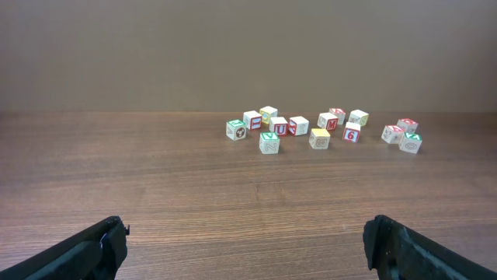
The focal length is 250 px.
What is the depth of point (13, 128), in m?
0.502
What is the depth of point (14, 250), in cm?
27.3
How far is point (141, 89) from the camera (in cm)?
58.7
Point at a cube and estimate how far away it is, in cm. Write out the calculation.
Location: (320, 134)
Endpoints: (319, 128), (319, 148)
Size in pixels = 148 - 128 = 20 px
True size ≈ 4.0 cm
Depth = focal length · true size / size in pixels = 250 · 4.0 / 20 = 50.0 cm
